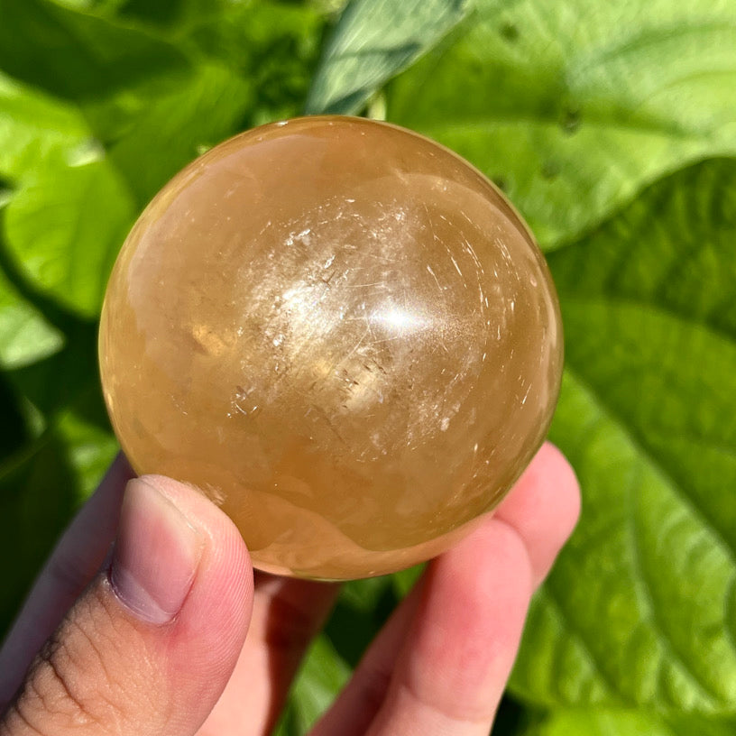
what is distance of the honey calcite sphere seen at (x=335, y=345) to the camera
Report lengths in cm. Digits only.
15.6

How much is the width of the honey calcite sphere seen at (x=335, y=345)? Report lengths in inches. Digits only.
2.2

